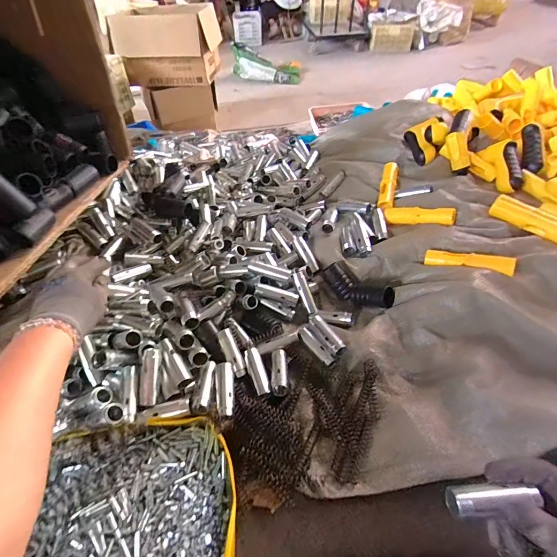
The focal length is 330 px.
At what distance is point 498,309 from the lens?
1.484 ft

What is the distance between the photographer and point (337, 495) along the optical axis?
36.5 cm

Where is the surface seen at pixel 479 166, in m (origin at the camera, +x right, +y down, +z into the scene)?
(0.394, -0.220, 0.675)

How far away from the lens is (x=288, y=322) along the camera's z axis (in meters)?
0.540

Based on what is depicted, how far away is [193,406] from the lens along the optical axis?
0.396 metres

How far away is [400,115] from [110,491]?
95.5 cm

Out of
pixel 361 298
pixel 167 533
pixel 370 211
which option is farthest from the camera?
pixel 370 211

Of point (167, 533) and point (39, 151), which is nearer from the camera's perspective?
point (167, 533)

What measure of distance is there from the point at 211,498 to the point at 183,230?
0.460 meters

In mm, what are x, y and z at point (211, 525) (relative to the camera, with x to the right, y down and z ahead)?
(-72, 262, 340)

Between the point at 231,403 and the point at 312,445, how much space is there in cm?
11.3

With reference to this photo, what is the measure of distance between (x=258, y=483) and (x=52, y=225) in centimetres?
46.9

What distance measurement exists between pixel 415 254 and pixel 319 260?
161 mm

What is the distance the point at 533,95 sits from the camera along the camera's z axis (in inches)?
29.91

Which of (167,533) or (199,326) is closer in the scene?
(167,533)

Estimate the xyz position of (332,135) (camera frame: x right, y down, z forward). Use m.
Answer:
(0.145, -0.389, 0.927)

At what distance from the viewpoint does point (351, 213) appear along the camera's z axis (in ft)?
2.162

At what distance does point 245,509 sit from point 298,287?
310 millimetres

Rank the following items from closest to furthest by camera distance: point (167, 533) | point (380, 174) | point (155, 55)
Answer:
1. point (167, 533)
2. point (380, 174)
3. point (155, 55)

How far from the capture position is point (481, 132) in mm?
747

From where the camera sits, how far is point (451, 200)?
63.1cm

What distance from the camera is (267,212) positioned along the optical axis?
68.7 centimetres

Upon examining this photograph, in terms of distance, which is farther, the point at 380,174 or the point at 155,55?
the point at 155,55
